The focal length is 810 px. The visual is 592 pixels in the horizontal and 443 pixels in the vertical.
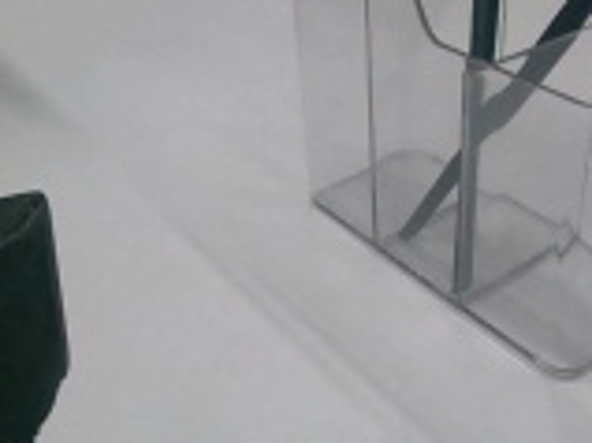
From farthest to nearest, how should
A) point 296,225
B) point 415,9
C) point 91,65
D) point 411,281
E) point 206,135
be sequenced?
point 91,65 → point 206,135 → point 296,225 → point 411,281 → point 415,9

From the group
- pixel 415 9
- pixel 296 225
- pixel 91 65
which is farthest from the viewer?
pixel 91 65

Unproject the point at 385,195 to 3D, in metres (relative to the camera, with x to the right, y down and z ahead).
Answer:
(0.030, -0.009, 0.263)

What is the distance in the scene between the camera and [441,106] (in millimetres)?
219

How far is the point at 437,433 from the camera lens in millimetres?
215

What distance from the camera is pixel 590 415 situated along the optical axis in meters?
0.215

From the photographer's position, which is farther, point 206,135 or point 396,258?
point 206,135

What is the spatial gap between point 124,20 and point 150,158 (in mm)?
167

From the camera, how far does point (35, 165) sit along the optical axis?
34.9 centimetres

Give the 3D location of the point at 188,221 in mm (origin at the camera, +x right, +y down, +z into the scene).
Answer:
(-39, 0, 307)

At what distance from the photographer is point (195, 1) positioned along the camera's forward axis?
50.5 cm

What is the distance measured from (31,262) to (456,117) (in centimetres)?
15.3

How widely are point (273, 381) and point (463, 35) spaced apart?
125mm

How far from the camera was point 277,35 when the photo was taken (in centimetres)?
45.3

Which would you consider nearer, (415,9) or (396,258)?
(415,9)

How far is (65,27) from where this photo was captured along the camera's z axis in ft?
1.573

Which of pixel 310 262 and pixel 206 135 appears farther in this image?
pixel 206 135

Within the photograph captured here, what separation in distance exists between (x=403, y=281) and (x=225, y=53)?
8.33 inches

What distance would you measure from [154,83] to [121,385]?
205 millimetres

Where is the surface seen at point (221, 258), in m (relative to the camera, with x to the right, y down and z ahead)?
(-0.025, 0.012, 0.286)

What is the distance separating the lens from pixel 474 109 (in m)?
0.208

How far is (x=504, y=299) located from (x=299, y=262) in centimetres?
7.8

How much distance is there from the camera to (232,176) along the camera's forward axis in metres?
0.331
